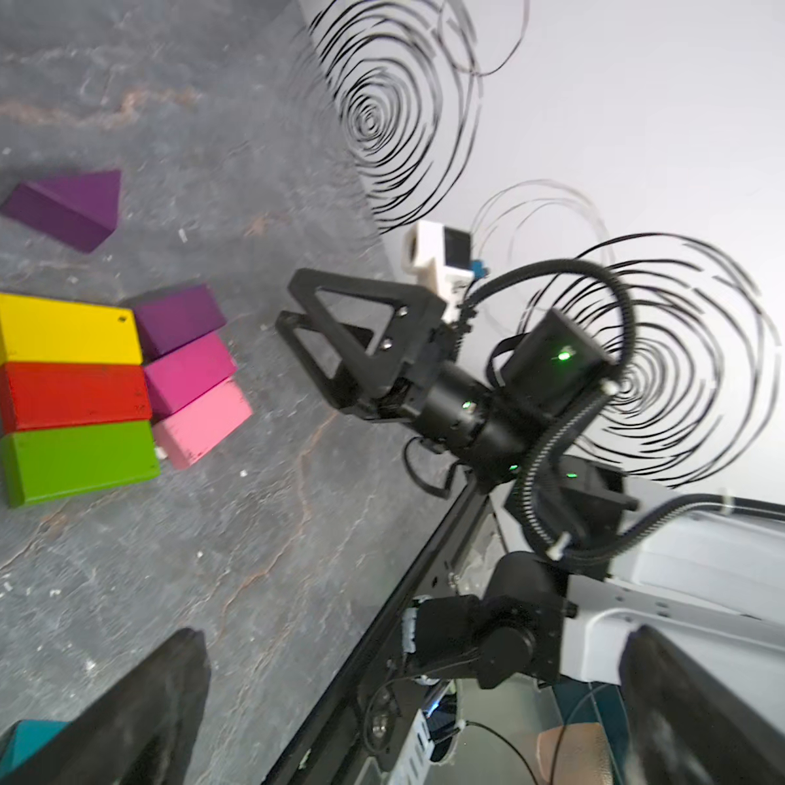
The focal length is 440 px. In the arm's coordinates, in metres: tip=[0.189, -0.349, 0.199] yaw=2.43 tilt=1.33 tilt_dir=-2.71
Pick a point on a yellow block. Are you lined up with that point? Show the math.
Yellow block: at (38, 331)
Going straight down, the gripper lands at: (3, 683)
Error right in the picture ≈ -0.051 m, ignoring height (the point only appears right of the landing spot because of the viewpoint)
Error up in the picture ≈ 0.129 m
Picture right, in the arm's axes = (cos(yaw), sin(yaw)) = (cos(2.43), sin(2.43)) = (-0.757, 0.653)
Picture up, in the arm's axes = (-sin(yaw), cos(yaw)) = (-0.653, -0.757)
Move = error right × picture right + error up × picture up = -0.051 × (-0.757, 0.653) + 0.129 × (-0.653, -0.757) = (-0.046, -0.131) m
Target = tip + move = (0.189, -0.349) + (-0.046, -0.131) = (0.143, -0.480) m
Length of the move = √((-0.046)² + (-0.131)²) = 0.139 m
Lined up (within 0.02 m)? 0.139 ≥ 0.02, so no
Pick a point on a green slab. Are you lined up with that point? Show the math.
Green slab: at (60, 462)
Going straight down, the gripper lands at: (3, 683)
Error right in the picture ≈ -0.020 m, ignoring height (the point only appears right of the landing spot because of the viewpoint)
Error up in the picture ≈ 0.079 m
Picture right, in the arm's axes = (cos(yaw), sin(yaw)) = (cos(2.43), sin(2.43)) = (-0.757, 0.653)
Picture up, in the arm's axes = (-sin(yaw), cos(yaw)) = (-0.653, -0.757)
Move = error right × picture right + error up × picture up = -0.020 × (-0.757, 0.653) + 0.079 × (-0.653, -0.757) = (-0.036, -0.073) m
Target = tip + move = (0.189, -0.349) + (-0.036, -0.073) = (0.153, -0.422) m
Length of the move = √((-0.036)² + (-0.073)²) = 0.081 m
Lined up (within 0.02 m)? 0.081 ≥ 0.02, so no
